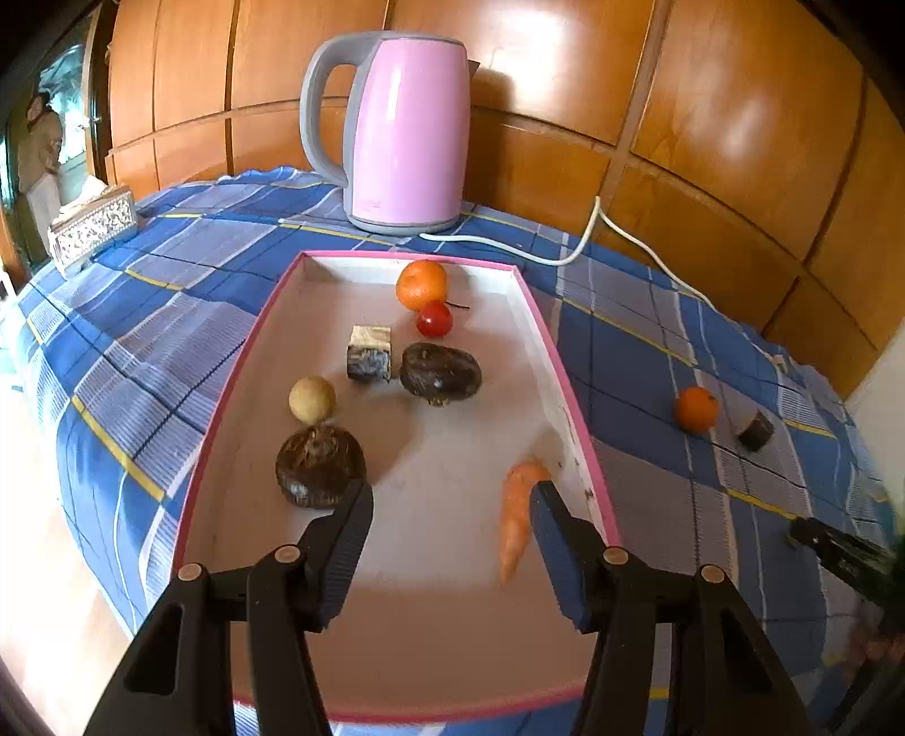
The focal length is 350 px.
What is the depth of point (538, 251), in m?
0.382
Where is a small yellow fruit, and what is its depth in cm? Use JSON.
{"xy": [312, 397], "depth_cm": 16.6}
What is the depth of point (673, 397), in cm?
25.9
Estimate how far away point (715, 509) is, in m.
0.185
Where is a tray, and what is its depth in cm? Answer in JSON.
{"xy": [429, 640], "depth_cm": 11.7}
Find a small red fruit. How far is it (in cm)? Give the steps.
Location: (435, 317)
Opposite edges: (417, 319), (452, 319)
Apparent size = 452 - 417 = 35 px
Real size ≈ 2.4 cm
Distance from the camera = focal length · real size / apparent size = 350 · 2.4 / 35 = 24.0 cm
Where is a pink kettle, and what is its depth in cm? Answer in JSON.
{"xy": [400, 177], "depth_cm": 30.5}
